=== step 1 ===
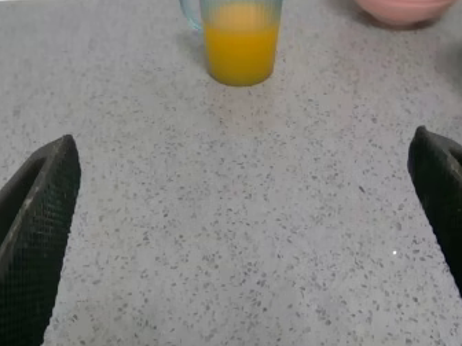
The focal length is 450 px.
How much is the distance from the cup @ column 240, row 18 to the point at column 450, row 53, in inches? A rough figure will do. 10 in
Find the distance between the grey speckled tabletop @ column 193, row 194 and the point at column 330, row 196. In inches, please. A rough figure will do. 4 in
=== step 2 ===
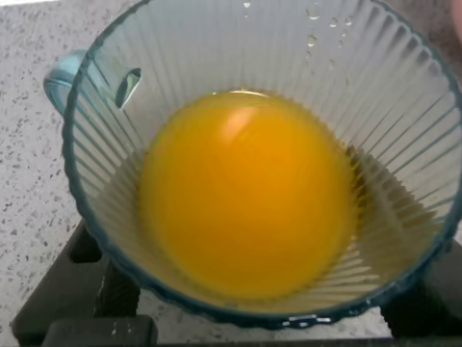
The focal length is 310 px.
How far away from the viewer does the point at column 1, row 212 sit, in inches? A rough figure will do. 7 in
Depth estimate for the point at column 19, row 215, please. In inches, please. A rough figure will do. 7 in
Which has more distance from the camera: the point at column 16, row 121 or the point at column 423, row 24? The point at column 423, row 24
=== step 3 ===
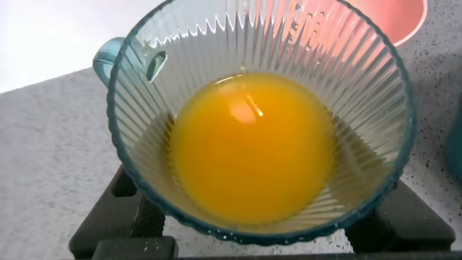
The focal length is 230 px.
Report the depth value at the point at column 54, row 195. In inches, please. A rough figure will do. 11 in
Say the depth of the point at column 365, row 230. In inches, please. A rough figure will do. 3 in
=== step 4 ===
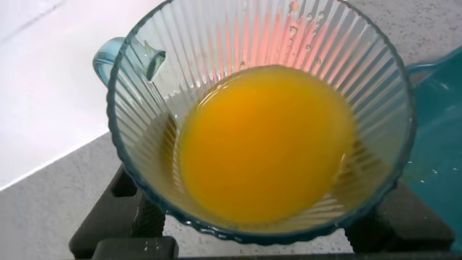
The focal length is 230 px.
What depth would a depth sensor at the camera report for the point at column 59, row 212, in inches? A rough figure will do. 17 in
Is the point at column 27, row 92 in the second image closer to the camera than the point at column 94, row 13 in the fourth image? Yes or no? Yes
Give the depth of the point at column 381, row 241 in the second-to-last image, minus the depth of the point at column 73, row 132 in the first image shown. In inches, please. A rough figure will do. -13 in
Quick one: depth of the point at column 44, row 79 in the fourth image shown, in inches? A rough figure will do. 14 in
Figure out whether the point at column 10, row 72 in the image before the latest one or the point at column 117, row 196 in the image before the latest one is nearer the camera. The point at column 117, row 196 in the image before the latest one
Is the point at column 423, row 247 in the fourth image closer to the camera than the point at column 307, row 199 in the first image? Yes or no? Yes
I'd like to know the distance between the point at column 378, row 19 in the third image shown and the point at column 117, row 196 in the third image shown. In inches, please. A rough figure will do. 12 in
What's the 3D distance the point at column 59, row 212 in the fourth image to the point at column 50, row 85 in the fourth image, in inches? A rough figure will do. 10 in
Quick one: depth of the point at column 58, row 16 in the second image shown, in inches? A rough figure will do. 9 in
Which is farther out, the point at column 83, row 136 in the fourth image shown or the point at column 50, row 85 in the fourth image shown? The point at column 83, row 136 in the fourth image shown
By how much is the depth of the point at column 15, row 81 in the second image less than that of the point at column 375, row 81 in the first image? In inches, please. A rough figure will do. 10 in
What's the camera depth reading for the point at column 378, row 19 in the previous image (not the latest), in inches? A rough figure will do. 10 in
